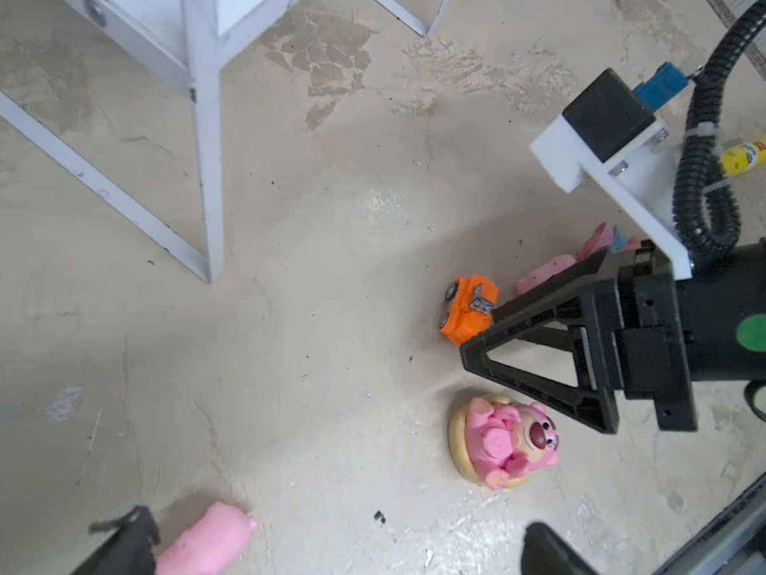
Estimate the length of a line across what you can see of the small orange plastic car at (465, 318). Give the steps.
Actual size ≈ 4.7 cm
Edges: (458, 344), (478, 275)
Size in the image = √((478 - 458)² + (344 - 275)²) = 72 px
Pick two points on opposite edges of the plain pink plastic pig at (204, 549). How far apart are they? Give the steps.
Actual size ≈ 2.8 cm
Edges: (181, 534), (229, 566)
Size in the image = √((229 - 181)² + (566 - 534)²) = 58 px
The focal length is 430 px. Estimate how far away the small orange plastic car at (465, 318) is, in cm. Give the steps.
Distance = focal length × actual size / size in the image = 430 × 4.7 / 72 = 28.1 cm
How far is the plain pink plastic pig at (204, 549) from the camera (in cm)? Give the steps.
Distance = focal length × actual size / size in the image = 430 × 2.8 / 58 = 20.8 cm
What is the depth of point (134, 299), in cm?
26.2
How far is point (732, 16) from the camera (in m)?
0.543
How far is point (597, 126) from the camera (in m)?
0.196
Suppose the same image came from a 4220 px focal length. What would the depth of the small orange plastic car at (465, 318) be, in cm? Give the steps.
Distance = focal length × actual size / size in the image = 4220 × 4.7 / 72 = 275.5 cm
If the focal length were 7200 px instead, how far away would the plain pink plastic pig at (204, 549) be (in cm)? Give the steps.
Distance = focal length × actual size / size in the image = 7200 × 2.8 / 58 = 347.6 cm
